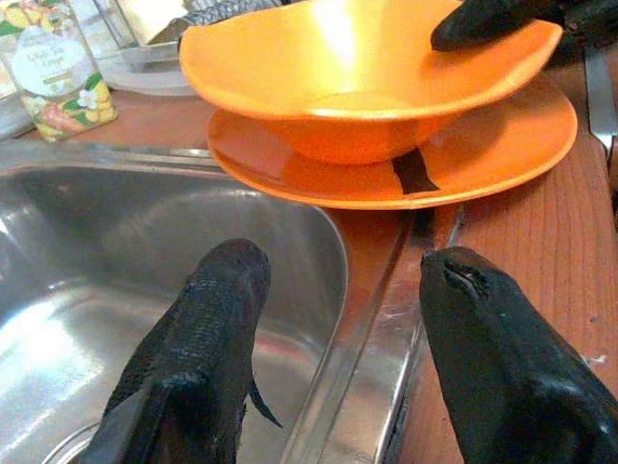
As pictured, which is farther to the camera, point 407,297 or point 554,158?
point 554,158

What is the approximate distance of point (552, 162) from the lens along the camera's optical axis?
20.6 centimetres

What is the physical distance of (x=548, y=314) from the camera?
163 millimetres

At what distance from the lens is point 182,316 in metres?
0.069

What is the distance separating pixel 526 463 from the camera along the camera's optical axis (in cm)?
6.4

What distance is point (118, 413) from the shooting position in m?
0.057

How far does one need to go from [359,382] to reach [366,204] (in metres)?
0.076

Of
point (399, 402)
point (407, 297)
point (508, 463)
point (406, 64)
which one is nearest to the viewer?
point (508, 463)

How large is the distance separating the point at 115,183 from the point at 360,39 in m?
0.216

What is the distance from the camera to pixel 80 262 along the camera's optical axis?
1.332ft

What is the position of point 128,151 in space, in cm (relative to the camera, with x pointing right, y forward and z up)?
(-14.5, 34.6, 6.4)

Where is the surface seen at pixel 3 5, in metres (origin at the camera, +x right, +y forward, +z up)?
(-0.248, 0.345, 0.184)

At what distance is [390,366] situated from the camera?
15.4cm

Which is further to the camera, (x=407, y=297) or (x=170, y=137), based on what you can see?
(x=170, y=137)

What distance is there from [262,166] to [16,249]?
0.274 metres

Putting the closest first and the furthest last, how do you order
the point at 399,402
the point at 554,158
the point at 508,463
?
the point at 508,463 < the point at 399,402 < the point at 554,158

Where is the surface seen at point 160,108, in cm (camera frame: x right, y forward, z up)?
(-14.9, 43.1, 12.3)

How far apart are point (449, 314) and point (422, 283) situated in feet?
0.059

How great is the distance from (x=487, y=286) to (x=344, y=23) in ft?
0.940

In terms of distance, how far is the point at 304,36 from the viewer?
308 mm

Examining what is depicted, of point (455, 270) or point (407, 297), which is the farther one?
point (407, 297)

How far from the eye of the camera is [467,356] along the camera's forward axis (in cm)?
7.6

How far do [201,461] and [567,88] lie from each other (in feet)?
1.132
